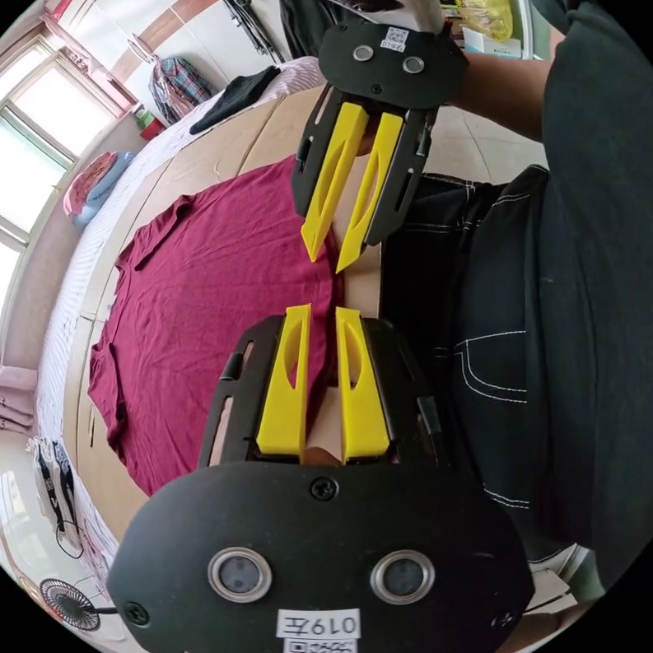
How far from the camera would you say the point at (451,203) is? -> approx. 35cm
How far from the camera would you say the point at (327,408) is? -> approx. 29cm
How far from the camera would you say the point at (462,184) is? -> approx. 35cm
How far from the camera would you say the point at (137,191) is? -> approx. 105cm
